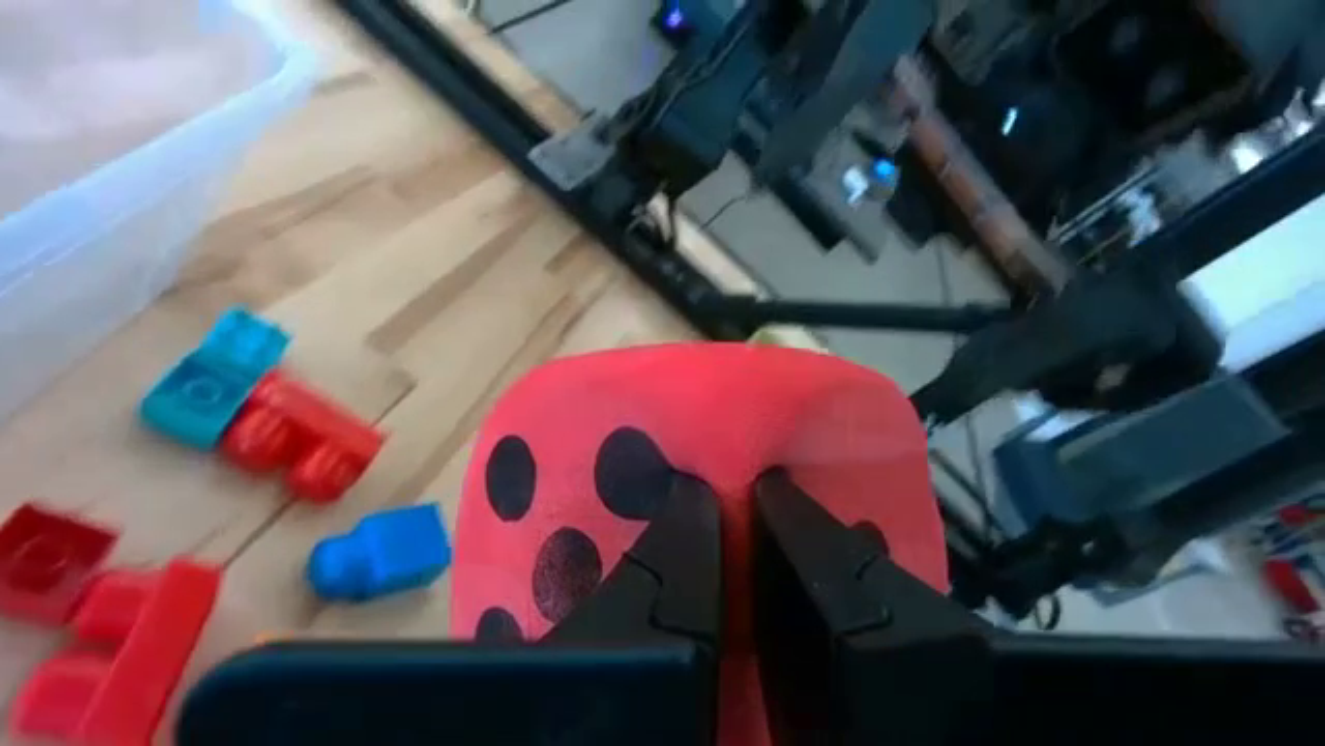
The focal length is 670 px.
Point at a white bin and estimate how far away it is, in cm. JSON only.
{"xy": [150, 83], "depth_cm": 41.0}
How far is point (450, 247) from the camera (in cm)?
50.2
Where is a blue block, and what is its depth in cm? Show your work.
Pixel: (388, 558)
Endpoints: (368, 517), (386, 593)
Apparent span = √((386 − 368)² + (593 − 517)²) = 78 px
Actual span ≈ 3.6 cm
Distance from the camera = focal length × actual span / apparent span = 670 × 3.6 / 78 = 30.9 cm
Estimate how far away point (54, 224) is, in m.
0.18
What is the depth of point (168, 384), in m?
0.30
